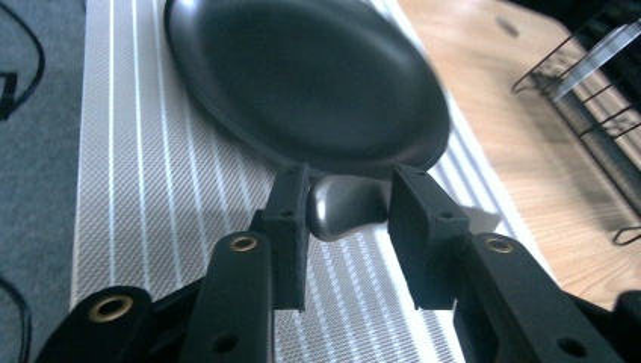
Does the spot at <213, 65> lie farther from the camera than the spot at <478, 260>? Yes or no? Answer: Yes.
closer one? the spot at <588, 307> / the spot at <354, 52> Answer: the spot at <588, 307>
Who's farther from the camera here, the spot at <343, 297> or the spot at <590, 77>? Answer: The spot at <590, 77>, it's more distant.
